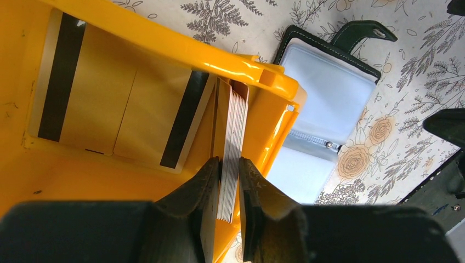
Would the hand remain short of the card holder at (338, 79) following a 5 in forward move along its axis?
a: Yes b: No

b

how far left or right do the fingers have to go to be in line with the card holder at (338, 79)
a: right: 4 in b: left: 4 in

a

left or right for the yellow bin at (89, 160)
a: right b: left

b

